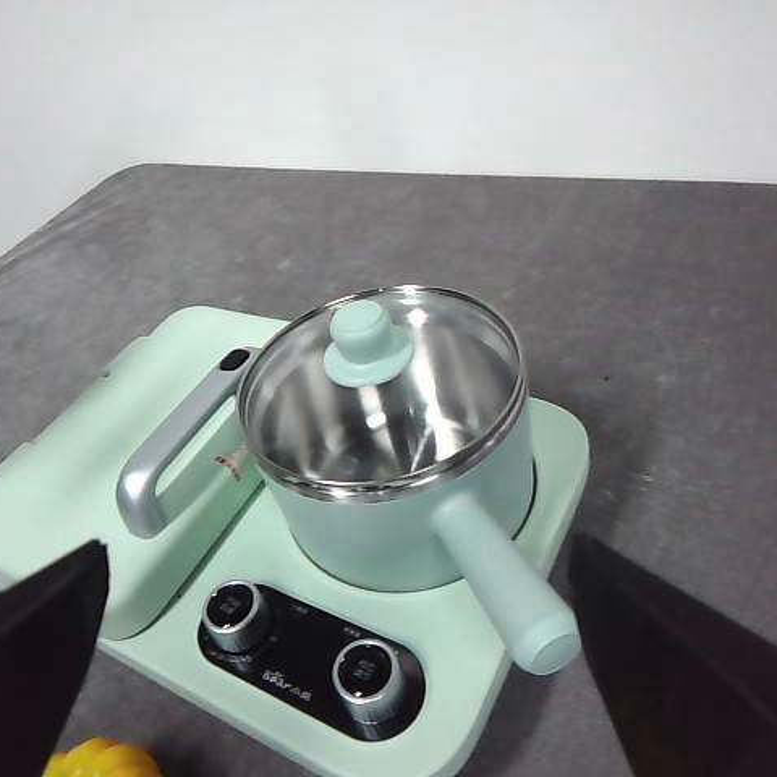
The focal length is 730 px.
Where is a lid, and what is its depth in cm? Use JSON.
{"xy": [376, 379], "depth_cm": 36.4}
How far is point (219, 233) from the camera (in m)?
0.861
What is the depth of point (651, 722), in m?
0.096
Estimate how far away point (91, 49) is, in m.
0.979
